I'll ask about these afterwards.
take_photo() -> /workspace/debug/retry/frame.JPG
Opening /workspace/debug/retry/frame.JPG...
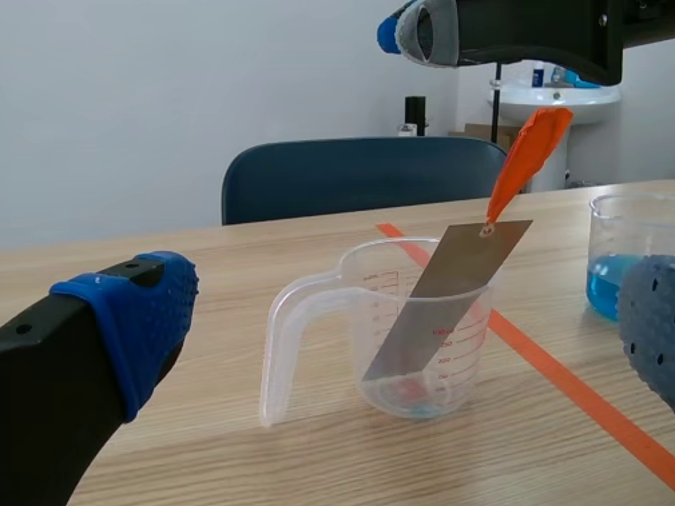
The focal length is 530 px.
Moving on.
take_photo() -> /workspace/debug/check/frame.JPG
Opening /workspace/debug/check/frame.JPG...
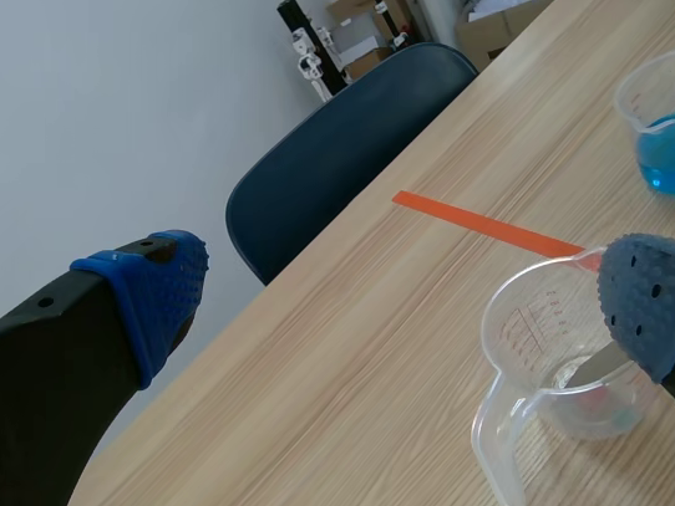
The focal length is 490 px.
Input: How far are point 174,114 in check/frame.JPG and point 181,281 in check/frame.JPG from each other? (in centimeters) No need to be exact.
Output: Approx. 135 centimeters.
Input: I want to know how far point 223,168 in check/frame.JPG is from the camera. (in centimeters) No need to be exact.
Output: Approx. 145 centimeters.
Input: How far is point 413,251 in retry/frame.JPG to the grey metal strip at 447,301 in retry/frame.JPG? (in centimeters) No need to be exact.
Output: Approx. 9 centimeters.
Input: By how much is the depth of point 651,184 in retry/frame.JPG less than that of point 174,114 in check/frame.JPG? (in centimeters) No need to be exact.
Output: 54 centimeters.
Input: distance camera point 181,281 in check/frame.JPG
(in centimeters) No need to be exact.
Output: Approx. 11 centimeters.
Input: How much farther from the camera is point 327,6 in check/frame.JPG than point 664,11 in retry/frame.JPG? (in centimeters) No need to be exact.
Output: 224 centimeters.
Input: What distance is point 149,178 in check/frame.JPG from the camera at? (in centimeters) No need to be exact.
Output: Approx. 122 centimeters.
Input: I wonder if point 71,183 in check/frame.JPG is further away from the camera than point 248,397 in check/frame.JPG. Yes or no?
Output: Yes.
